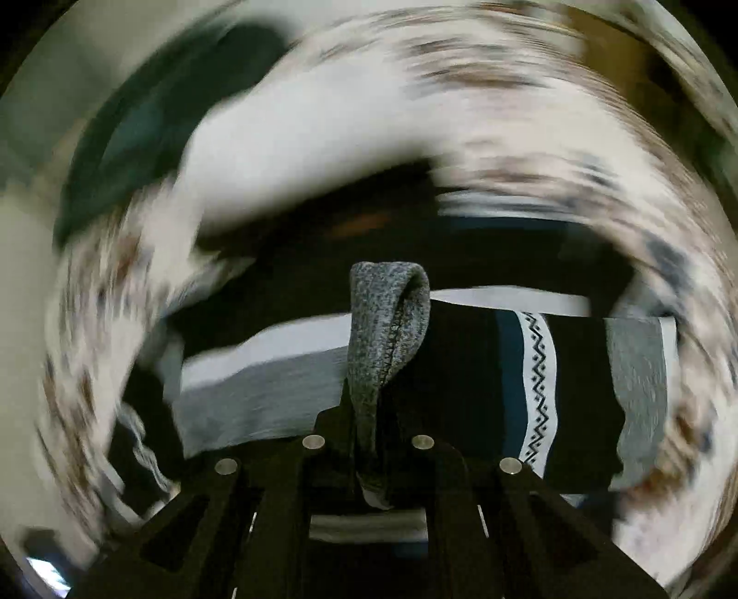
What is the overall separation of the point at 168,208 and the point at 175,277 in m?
0.14

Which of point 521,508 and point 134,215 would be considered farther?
point 134,215

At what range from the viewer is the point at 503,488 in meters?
0.06

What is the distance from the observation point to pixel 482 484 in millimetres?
62

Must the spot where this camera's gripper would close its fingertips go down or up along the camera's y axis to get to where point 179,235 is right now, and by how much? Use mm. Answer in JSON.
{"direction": "up", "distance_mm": 126}

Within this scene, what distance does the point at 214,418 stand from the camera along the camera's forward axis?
17.4 centimetres

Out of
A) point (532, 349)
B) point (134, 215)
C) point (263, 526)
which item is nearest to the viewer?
point (263, 526)

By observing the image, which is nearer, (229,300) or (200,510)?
(200,510)

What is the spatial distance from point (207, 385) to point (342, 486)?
169mm

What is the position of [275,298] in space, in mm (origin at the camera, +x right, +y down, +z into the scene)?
(-65, -10, 196)

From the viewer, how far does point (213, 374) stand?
0.19 m

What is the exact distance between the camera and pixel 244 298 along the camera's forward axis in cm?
20.5

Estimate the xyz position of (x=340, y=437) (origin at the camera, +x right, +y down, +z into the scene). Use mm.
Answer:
(-8, 38, 79)

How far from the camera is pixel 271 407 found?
0.16 meters

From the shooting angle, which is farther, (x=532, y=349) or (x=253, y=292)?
(x=253, y=292)

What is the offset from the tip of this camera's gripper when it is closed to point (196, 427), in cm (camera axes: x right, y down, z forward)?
(-13.1, 5.2, 4.7)

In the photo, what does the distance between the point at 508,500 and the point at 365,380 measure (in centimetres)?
6.1

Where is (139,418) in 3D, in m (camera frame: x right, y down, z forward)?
(-0.224, 0.105, 0.199)

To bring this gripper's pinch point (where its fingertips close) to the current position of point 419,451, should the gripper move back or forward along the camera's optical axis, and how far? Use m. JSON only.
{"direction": "back", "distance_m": 0.057}

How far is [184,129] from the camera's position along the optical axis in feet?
1.01

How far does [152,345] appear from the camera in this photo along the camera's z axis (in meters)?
0.22

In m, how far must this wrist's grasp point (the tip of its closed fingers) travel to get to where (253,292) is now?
0.13

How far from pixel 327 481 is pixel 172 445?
0.667 ft

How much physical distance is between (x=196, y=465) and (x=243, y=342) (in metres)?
0.11

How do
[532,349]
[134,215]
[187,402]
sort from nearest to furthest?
[532,349] < [187,402] < [134,215]

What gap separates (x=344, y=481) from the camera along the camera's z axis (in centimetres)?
6.5
